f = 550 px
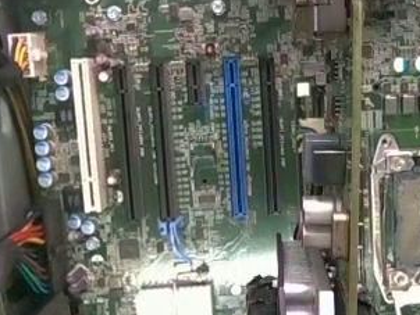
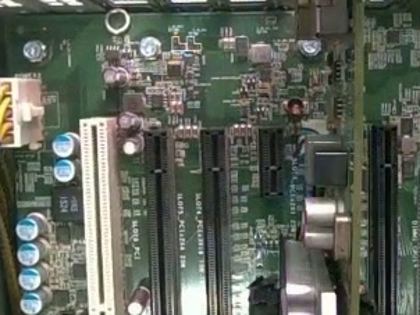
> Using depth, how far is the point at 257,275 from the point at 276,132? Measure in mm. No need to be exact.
55
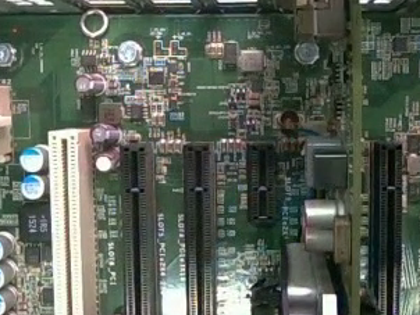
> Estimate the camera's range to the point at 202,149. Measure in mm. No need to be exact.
178
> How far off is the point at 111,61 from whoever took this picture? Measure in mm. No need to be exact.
185
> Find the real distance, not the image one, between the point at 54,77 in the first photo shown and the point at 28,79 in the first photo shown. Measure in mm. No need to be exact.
17
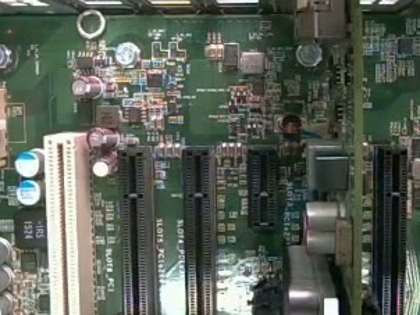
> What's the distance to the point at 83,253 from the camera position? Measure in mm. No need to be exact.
181
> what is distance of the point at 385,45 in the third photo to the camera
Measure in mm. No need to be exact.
174
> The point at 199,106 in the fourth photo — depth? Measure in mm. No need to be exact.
178
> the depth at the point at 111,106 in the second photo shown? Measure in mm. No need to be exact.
206
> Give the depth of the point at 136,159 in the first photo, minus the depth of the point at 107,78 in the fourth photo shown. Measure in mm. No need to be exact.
141
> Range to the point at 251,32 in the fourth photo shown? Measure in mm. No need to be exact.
174
